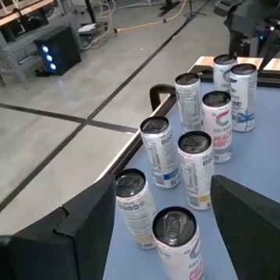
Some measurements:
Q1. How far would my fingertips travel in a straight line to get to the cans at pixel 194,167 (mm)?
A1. 327 mm

